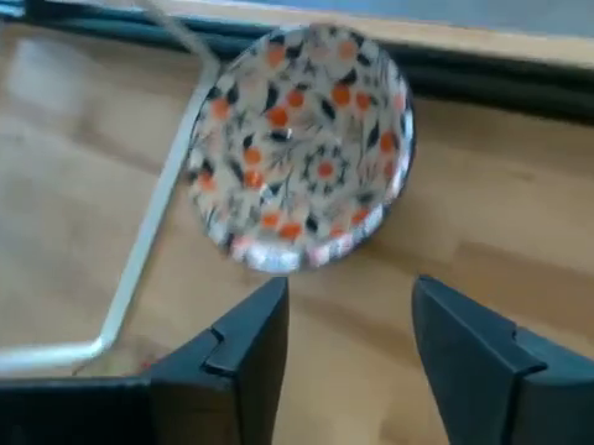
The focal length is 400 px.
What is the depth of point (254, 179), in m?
0.235
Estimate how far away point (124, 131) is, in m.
0.321
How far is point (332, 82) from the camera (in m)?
0.219
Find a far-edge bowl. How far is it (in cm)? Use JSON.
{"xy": [302, 141], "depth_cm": 24.0}
